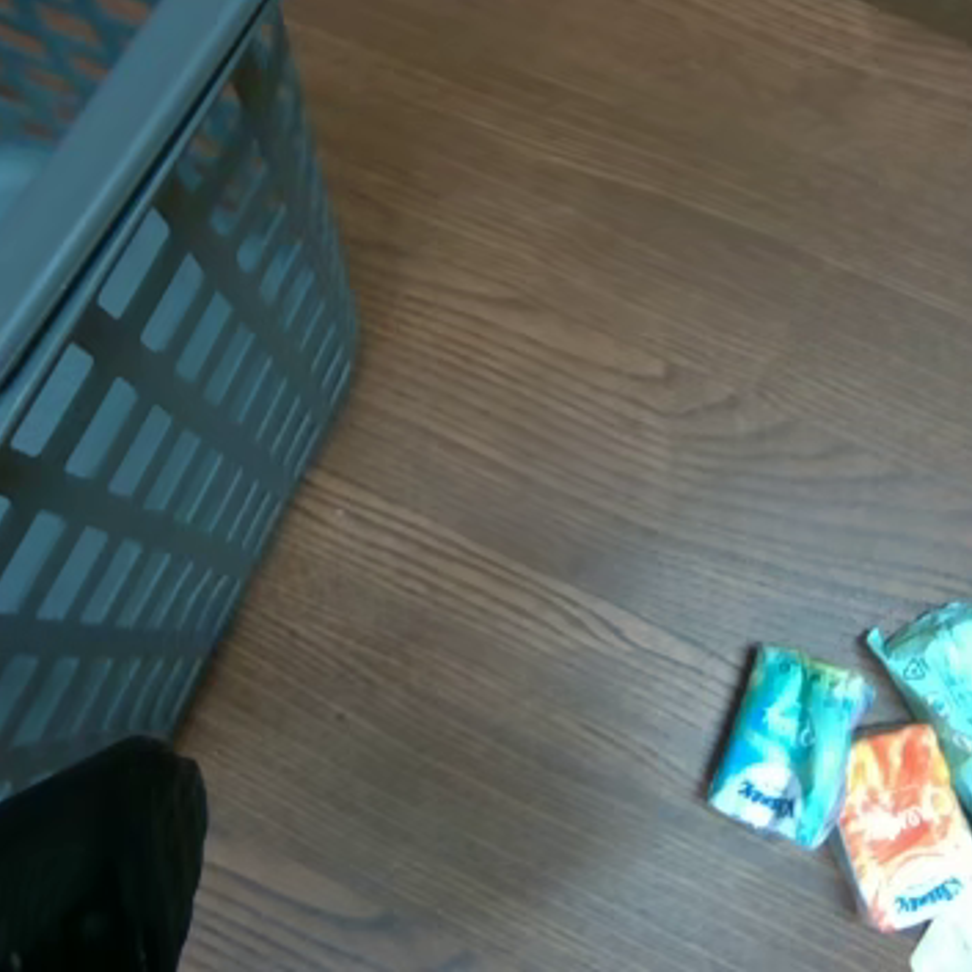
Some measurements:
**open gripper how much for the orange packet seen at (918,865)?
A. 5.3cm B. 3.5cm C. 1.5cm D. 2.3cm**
A. 5.3cm

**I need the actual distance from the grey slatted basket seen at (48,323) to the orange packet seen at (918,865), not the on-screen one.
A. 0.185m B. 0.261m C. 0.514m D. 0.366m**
D. 0.366m

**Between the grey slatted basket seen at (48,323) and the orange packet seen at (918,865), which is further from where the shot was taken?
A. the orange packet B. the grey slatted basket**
A. the orange packet

